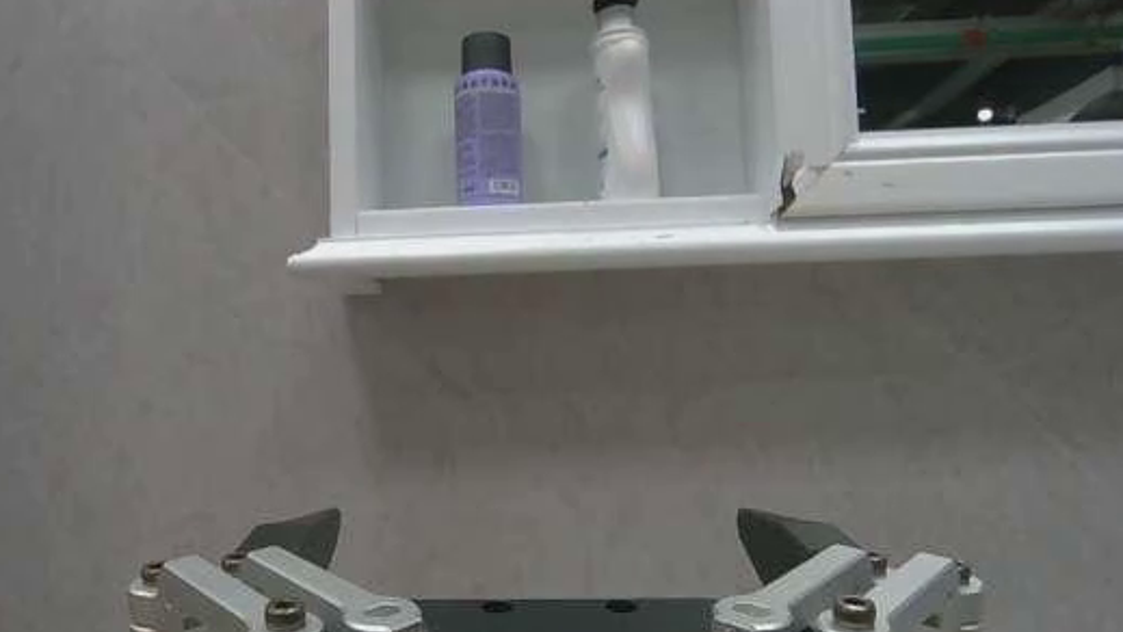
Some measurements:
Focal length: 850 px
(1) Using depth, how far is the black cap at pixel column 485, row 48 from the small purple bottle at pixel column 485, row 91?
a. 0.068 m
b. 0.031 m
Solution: b
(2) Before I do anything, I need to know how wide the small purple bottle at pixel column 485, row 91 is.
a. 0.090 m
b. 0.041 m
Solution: b
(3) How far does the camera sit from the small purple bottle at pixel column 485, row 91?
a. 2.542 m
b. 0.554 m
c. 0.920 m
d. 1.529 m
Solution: b
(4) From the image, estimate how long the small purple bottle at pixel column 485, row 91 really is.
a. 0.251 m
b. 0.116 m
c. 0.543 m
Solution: b
